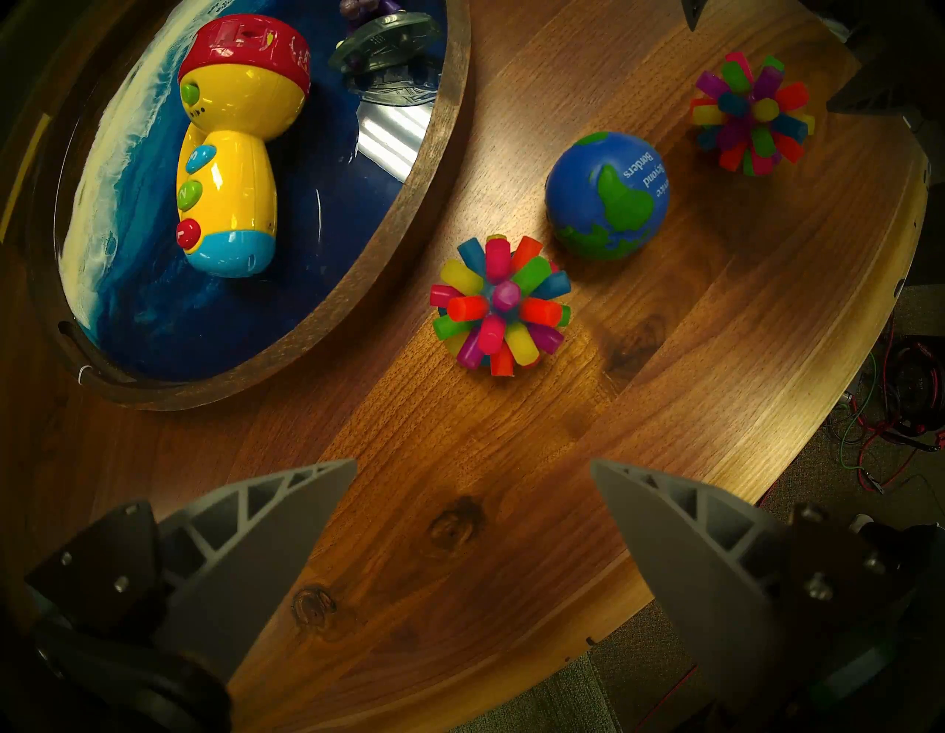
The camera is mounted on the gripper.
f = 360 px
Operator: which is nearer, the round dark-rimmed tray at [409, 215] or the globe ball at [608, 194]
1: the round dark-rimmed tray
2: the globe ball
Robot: 2
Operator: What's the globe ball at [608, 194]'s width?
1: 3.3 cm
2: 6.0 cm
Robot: 2
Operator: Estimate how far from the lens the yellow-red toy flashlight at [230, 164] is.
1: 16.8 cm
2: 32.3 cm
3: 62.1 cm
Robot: 1
